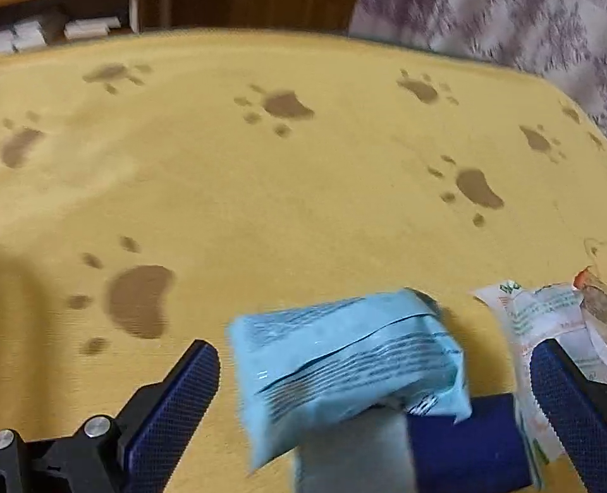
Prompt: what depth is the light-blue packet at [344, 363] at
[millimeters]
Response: approximately 136 millimeters

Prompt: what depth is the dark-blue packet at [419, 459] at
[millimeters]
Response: approximately 142 millimeters

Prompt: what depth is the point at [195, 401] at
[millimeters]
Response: approximately 99 millimeters

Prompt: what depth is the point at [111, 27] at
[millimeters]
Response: approximately 1238 millimeters

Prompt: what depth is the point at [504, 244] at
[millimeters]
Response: approximately 245 millimeters

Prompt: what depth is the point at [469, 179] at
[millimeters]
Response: approximately 282 millimeters

